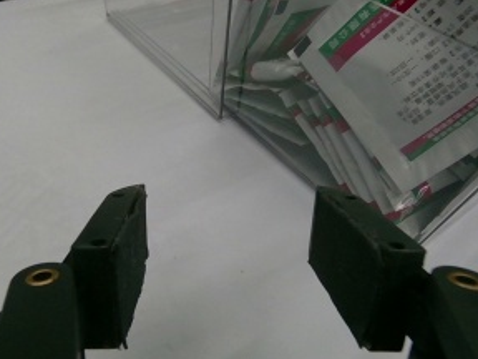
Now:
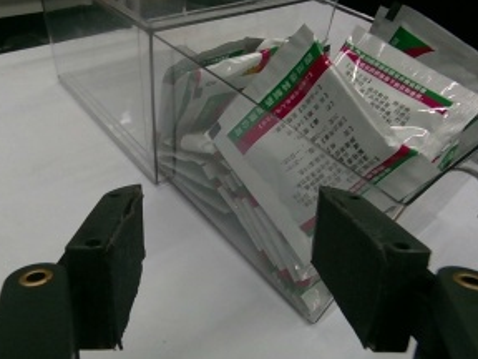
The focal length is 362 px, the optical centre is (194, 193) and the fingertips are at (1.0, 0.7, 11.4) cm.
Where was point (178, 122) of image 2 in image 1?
[249, 49]
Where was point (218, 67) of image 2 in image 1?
out of view
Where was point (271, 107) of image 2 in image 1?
[379, 9]
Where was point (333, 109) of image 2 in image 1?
[466, 2]
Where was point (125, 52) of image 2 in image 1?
out of view
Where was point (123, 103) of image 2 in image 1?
[179, 41]
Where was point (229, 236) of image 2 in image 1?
[303, 172]
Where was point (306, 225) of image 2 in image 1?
[408, 147]
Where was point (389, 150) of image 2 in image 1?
out of view
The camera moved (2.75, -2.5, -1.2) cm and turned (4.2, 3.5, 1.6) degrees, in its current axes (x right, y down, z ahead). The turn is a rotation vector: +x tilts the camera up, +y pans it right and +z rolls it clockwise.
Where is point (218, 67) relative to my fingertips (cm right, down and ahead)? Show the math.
Match in image 1: out of view, so can't triangulate
Estimated depth ~ 20.8 cm
Right of the camera = (x - centre x) * depth / focal length = (218 - 194) * 20.8 / 362 = 1.4 cm
Down from the camera = (y - centre y) * depth / focal length = (67 - 193) * 20.8 / 362 = -7.2 cm
From the fingertips = (right, down, depth) - fingertips = (1.4, -7.2, 20.8) - (1.0, 0.7, 11.4) = (0.4, -7.9, 9.4) cm
Between the fingers? no
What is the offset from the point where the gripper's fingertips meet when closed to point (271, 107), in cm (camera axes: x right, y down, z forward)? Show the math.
Match in image 1: (379, 9)
Lens distortion: small
Without the rotation = (379, 9) rotated by (-4.2, -3.5, -1.6) degrees = (342, 41)
Parallax in x = 342 - 271 = 71 px
Pixels from centre = 342 - 194 = 148 px
Depth = (focal length * move right - pixels from centre * move ahead) / parallax = (362 * 2.75 - 148 * (-1.2)) / 71 = (995.5 - (-177.6)) / 71 = 1173.1 / 71 = 16.5 cm
Right of the camera = (x - centre x) * depth / focal length = (271 - 194) * 16.5 / 362 = 3.5 cm
Down from the camera = (y - centre y) * depth / focal length = (107 - 193) * 16.5 / 362 = -3.9 cm
From the fingertips = (right, down, depth) - fingertips = (3.5, -3.9, 16.5) - (1.0, 0.7, 11.4) = (2.5, -4.6, 5.1) cm
Between the fingers? no
